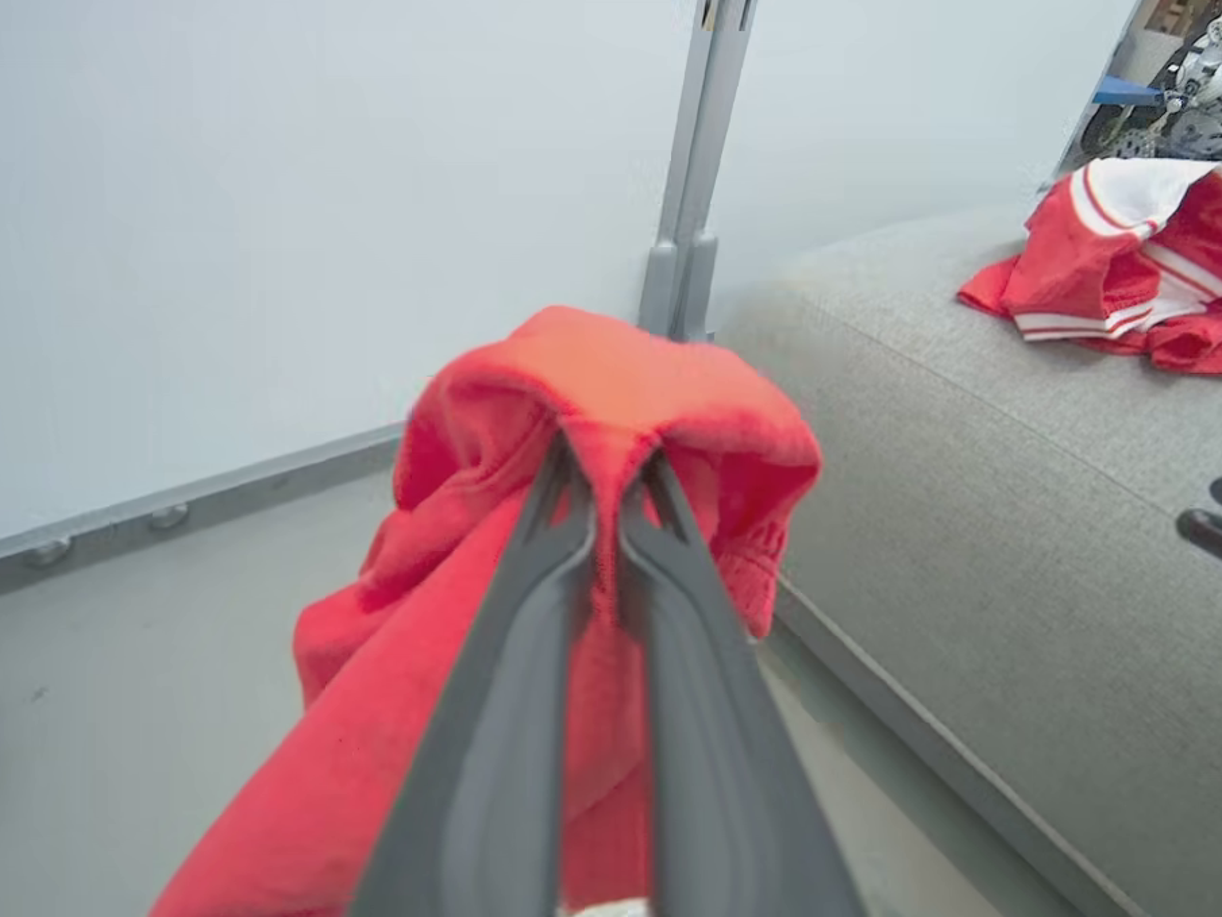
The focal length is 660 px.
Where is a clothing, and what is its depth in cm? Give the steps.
Location: (1152, 273)
Endpoints: (1119, 352), (1158, 159)
Size in the image = √((1158 - 1119)² + (352 - 159)²) = 197 px
Physical size ≈ 12.0 cm
Distance = focal length · physical size / size in the image = 660 · 12.0 / 197 = 40.2 cm
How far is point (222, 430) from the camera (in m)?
0.584
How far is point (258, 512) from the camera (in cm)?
67.7
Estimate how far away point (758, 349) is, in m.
0.518
